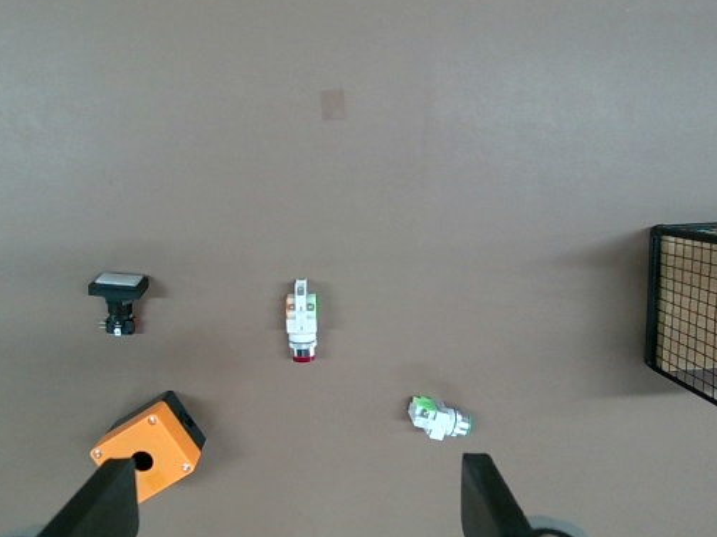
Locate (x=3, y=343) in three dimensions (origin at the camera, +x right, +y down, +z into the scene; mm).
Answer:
(-373, 78, 562)

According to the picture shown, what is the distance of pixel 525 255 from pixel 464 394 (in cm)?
16.5

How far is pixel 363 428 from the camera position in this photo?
60.8 centimetres

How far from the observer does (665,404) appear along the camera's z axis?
0.630 metres

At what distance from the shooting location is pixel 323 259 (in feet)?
1.880

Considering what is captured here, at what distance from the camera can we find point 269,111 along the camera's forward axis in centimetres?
54.3

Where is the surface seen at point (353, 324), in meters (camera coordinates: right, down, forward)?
(-0.006, 0.059, 0.587)

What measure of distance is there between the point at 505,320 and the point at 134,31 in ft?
1.568

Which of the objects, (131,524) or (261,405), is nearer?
(131,524)

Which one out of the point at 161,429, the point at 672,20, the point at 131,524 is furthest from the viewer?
the point at 672,20

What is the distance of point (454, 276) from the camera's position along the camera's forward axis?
587mm

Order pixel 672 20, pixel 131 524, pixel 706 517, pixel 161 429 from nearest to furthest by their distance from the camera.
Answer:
pixel 131 524 < pixel 161 429 < pixel 672 20 < pixel 706 517

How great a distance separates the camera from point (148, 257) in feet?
1.833

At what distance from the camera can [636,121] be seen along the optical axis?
57.4cm

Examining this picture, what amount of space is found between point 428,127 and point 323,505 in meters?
0.428

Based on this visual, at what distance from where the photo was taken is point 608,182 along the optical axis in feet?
1.911

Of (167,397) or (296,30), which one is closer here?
(296,30)

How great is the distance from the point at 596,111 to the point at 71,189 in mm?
540

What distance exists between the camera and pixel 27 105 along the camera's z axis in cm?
52.4

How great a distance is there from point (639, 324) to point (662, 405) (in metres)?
0.101

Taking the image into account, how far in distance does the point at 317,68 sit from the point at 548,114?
0.782 ft

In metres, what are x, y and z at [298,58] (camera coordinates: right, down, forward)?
(-0.060, -0.207, 0.537)

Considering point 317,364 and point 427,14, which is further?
point 317,364
